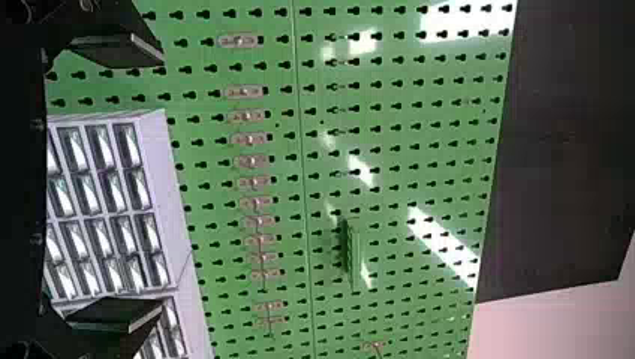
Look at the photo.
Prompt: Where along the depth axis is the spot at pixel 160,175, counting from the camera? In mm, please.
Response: 608

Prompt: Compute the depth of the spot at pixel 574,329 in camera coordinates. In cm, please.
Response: 124.4

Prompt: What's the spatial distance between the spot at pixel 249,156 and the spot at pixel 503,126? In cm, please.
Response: 67.9

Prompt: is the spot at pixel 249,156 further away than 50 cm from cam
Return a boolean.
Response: true

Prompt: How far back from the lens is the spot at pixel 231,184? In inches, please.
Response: 29.8

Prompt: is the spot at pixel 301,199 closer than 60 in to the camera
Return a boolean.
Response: true

